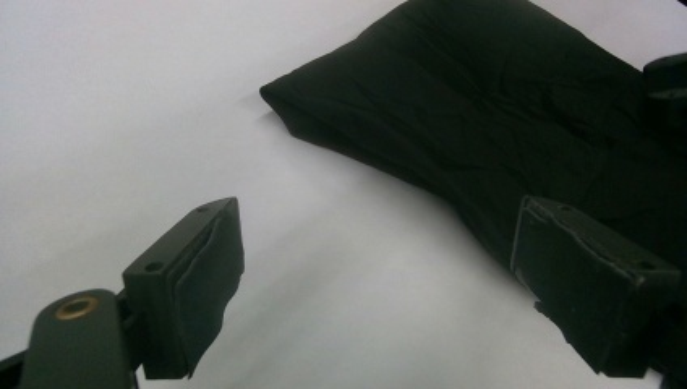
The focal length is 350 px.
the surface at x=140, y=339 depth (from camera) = 64 mm
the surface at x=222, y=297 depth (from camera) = 84 mm
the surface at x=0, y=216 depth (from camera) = 138 mm
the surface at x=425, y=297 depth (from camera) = 160 mm
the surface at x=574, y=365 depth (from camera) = 159 mm
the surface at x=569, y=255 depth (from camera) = 76 mm
